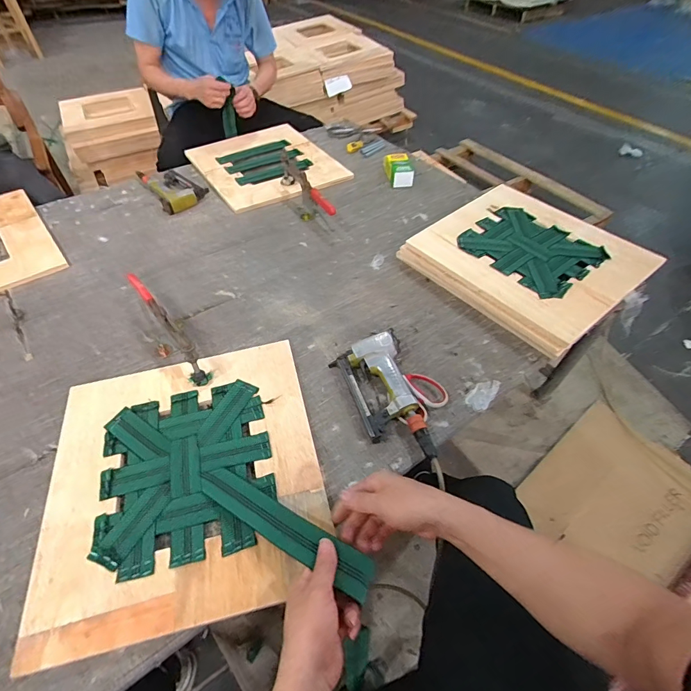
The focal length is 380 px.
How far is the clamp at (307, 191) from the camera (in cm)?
107.6
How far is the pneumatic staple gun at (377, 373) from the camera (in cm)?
68.8
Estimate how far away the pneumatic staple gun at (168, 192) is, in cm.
116.2
